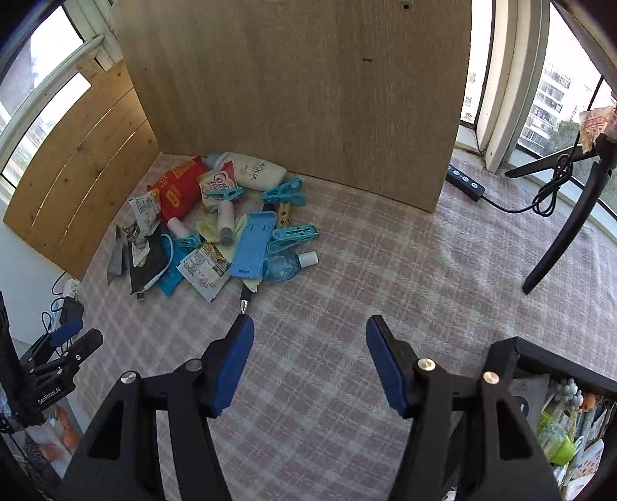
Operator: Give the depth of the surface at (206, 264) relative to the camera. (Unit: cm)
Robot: 24.9 centimetres from the camera.
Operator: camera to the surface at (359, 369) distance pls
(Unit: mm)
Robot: 188 millimetres from the camera.
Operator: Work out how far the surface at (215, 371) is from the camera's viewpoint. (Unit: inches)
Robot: Roughly 2.8 inches.
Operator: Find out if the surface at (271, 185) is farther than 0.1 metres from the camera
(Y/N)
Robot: Y
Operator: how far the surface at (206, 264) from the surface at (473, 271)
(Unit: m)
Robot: About 0.284 metres apart.
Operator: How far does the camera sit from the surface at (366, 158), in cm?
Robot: 22.5 centimetres from the camera.
